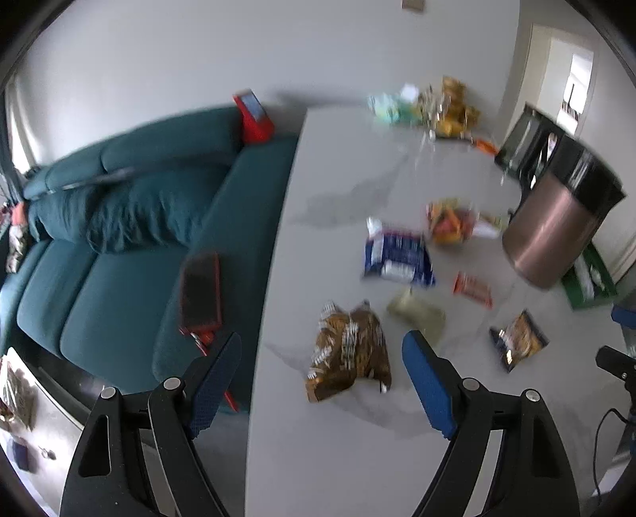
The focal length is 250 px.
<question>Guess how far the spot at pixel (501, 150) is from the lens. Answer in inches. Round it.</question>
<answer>21 in.</answer>
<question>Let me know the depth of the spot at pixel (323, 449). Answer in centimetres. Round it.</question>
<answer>16 cm.</answer>
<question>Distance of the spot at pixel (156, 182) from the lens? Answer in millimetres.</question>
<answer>699 mm.</answer>
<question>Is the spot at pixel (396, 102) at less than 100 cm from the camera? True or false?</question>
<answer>True.</answer>
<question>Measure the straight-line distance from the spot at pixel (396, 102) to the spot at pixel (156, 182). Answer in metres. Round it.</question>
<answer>0.85 m.</answer>
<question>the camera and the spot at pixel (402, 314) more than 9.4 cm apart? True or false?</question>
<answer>True.</answer>
